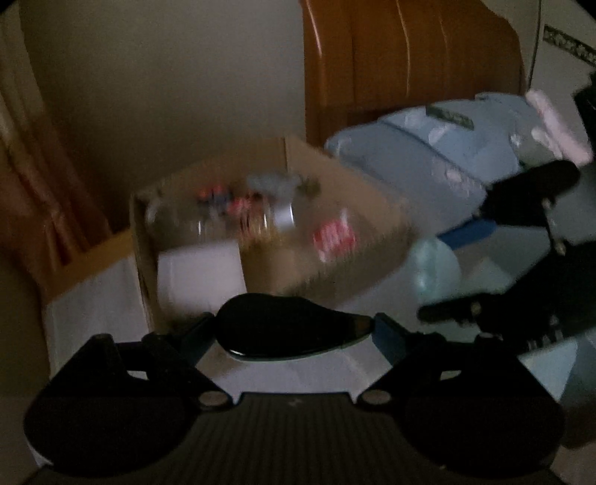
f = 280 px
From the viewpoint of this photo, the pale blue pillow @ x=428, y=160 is 65.6 cm away.
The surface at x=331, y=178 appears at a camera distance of 34.2 cm.
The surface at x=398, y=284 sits 29.3 cm from the camera.
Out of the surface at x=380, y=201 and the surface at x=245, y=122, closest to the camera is the surface at x=380, y=201.
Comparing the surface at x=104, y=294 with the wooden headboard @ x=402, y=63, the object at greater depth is the wooden headboard @ x=402, y=63.
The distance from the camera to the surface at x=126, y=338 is 25.1 cm.
